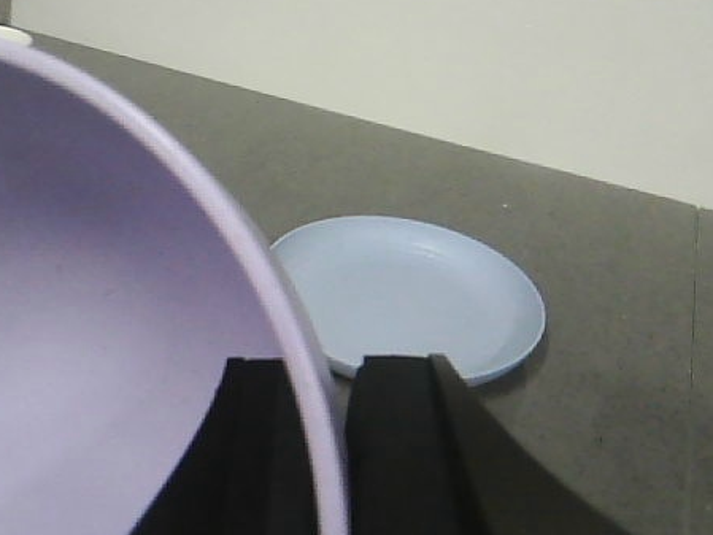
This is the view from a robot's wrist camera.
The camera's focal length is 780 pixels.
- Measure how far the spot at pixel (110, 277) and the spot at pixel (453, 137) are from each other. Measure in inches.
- About 34.8 in
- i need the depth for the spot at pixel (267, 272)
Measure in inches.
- About 3.8 in
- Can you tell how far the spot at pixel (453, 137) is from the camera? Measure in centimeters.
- About 99.5 cm
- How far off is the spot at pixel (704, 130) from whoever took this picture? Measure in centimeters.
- About 88.4 cm
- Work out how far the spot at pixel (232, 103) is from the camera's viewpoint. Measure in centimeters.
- About 101.4 cm
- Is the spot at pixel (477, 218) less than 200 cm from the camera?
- Yes
